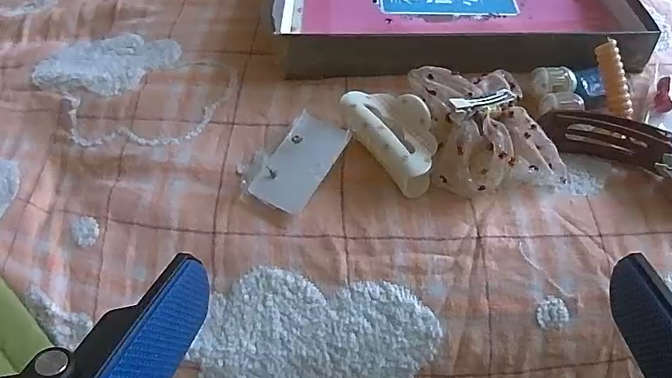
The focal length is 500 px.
Query: Suppose a fan blew on the brown barrette from the side that faces the centre of the picture. Which way would it get pushed, right or left?
Result: right
Query: Which vertical rule-of-thirds line is the dotted sheer scrunchie nearer to: right or left?
Result: right
Query: If someone looked at this image through the back of the sheet, on which side of the brown barrette would they see the grey card at (x=295, y=160), right or left?
Result: right
Query: In image coordinates where x increases rightward, what sign, negative or positive, does the horizontal displacement from the dotted sheer scrunchie to the grey card at (x=295, y=160) have?
Result: negative
Query: Moving the shallow grey box at (x=463, y=52) the least distance sideways to touch a side border, which border, left or right, would it touch?
Result: right
